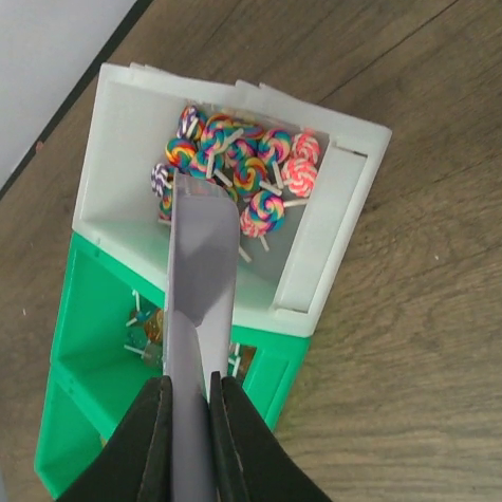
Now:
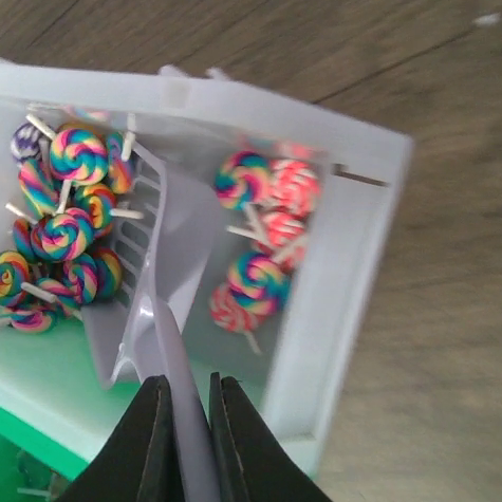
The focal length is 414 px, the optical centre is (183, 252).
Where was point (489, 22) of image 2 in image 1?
out of view
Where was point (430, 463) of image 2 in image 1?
out of view
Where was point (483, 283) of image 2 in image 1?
out of view
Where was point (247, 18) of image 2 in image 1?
out of view
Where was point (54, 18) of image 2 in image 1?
[216, 30]
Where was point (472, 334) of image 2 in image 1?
out of view
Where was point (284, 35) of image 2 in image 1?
out of view
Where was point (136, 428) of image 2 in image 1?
on the gripper
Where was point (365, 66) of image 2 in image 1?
out of view
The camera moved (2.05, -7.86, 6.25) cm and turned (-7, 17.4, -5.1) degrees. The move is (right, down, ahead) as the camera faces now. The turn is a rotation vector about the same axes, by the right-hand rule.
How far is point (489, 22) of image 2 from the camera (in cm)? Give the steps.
Match in image 1: out of view, so can't triangulate
Depth ≈ 13.7 cm
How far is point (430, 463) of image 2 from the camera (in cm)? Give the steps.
Match in image 1: out of view, so can't triangulate
Depth ≈ 16.0 cm
